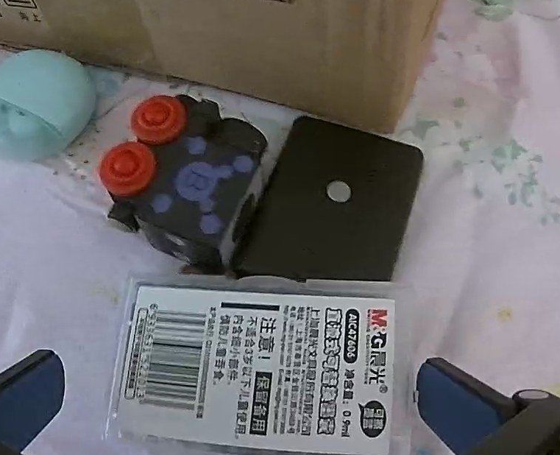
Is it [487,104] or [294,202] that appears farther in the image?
[487,104]

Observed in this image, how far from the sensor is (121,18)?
0.19 meters

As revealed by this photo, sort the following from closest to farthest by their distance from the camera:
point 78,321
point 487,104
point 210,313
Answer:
point 210,313
point 78,321
point 487,104

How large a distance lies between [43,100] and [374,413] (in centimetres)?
16.5

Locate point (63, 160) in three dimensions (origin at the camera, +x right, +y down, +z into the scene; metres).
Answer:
(-0.088, -0.028, 0.210)

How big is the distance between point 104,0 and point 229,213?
0.10m

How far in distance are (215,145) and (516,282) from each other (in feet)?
0.37

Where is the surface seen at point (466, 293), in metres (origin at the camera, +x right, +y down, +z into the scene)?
(0.063, 0.022, 0.177)

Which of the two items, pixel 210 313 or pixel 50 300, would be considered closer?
pixel 210 313

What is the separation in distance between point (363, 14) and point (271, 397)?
111mm

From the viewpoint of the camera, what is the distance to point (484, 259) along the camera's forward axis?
0.18m

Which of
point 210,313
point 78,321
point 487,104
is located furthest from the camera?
point 487,104

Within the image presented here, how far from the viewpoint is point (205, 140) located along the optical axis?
17.7 centimetres

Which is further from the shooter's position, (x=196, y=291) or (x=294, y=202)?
(x=294, y=202)

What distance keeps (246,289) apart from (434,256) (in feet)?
0.22

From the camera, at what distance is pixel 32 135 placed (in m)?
0.20

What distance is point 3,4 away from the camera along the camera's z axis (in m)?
0.21

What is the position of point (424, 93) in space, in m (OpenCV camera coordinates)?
(0.059, -0.054, 0.213)

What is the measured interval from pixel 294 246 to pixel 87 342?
78 mm

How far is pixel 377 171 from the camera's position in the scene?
7.45 inches

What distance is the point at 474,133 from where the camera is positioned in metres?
0.20

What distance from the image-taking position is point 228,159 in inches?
6.80

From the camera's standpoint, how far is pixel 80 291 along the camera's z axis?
185 millimetres
